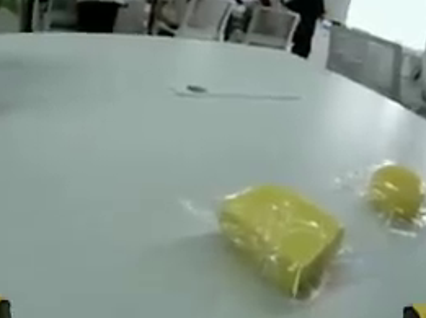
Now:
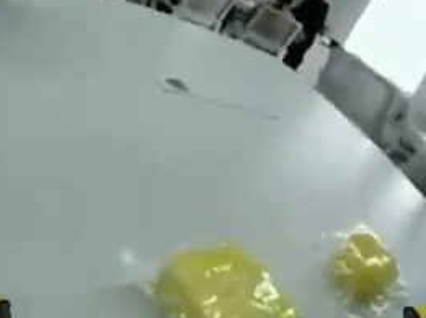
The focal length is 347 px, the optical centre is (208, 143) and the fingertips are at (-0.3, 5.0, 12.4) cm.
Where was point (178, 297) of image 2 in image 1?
[235, 225]
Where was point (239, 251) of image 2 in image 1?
[277, 188]
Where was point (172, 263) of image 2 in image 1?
[225, 206]
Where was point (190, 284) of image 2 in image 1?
[242, 216]
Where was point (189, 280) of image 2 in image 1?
[242, 214]
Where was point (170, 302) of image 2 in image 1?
[229, 228]
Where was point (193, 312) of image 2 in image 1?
[248, 232]
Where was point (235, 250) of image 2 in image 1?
[274, 188]
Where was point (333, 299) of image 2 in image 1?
[376, 219]
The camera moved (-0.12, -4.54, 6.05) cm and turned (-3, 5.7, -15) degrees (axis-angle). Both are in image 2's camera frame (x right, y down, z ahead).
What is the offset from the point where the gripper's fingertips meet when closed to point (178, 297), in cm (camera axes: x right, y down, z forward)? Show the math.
In image 1: (235, 225)
Lens distortion: too large to triangulate
Depth ~ 21.2 cm
Right of the camera ~ -2.0 cm
Down from the camera ~ 10.2 cm
Offset = (right, down, depth) - fingertips = (-2.0, 10.2, 21.2) - (-0.3, 5.0, 12.4) = (-1.7, 5.2, 8.8) cm
If I closed now, would that point be between the fingertips? no
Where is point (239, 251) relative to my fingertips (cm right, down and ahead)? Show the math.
In image 1: (277, 188)
Lens distortion: small
Corrected for the turn = (277, 188) rotated by (3, -5.7, 15) degrees = (230, 181)
Parallax in y = 181 - 251 = -70 px
Pixels from centre = 181 - 143 = 38 px
Depth = (focal length * move down - pixels from centre * move ahead) / parallax = (347 * (-4.54) - 38 * 6.05) / (-70) = (-1575.38 - 229.9) / (-70) = -1805.28 / (-70) = 25.8 cm
Right of the camera ~ 2.4 cm
Down from the camera ~ 8.4 cm
Offset = (right, down, depth) - fingertips = (2.4, 8.4, 25.8) - (-0.3, 5.0, 12.4) = (2.7, 3.4, 13.4) cm
If I closed now, would that point be between the fingertips? no
